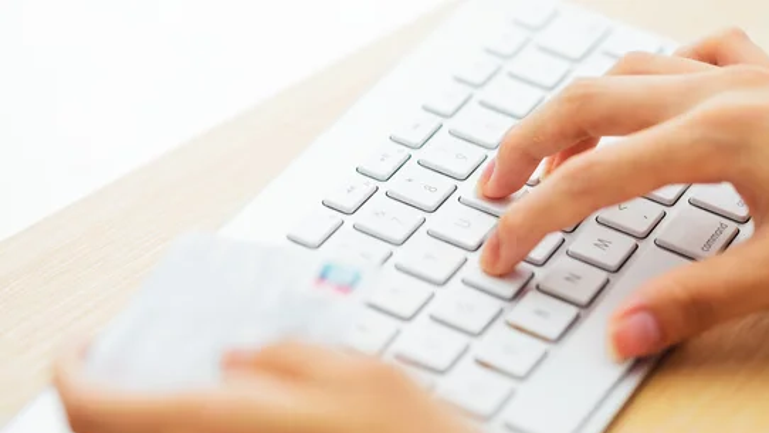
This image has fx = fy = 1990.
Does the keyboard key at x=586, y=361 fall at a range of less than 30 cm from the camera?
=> no
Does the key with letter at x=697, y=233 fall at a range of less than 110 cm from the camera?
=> yes
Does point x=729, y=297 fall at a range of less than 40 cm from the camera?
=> no
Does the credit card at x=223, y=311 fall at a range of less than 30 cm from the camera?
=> no
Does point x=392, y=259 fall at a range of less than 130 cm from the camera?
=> yes
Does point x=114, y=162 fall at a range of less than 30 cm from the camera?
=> no
